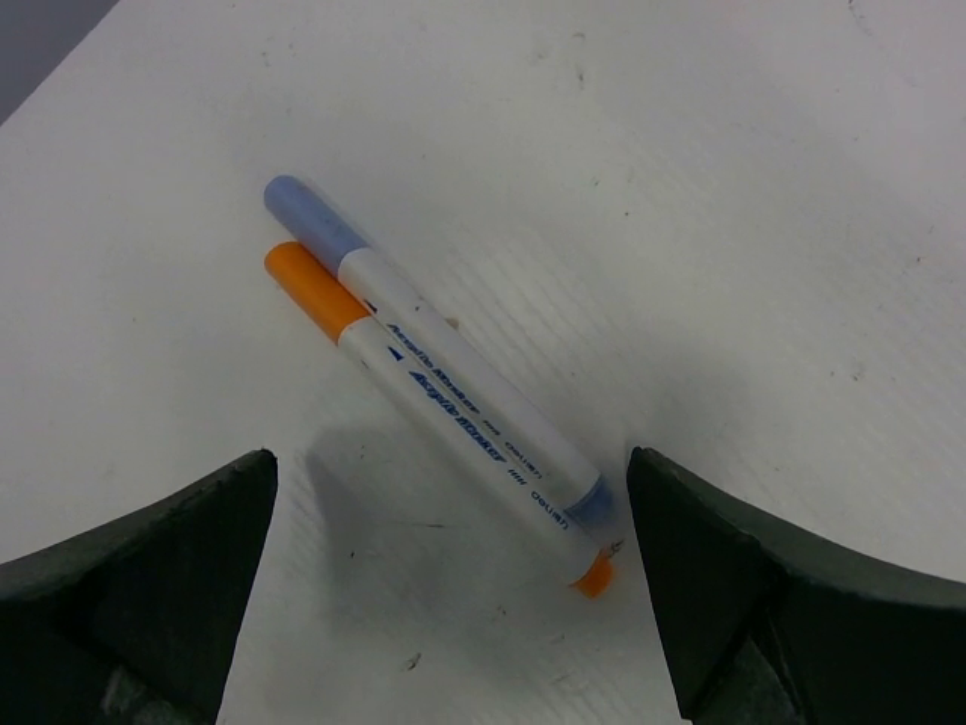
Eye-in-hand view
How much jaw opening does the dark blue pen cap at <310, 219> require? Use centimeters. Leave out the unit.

1.2

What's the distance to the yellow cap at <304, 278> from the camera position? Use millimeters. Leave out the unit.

156

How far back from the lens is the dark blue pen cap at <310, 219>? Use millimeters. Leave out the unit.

157

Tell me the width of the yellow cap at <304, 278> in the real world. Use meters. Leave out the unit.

0.012

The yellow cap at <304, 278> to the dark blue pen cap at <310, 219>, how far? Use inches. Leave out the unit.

0.6

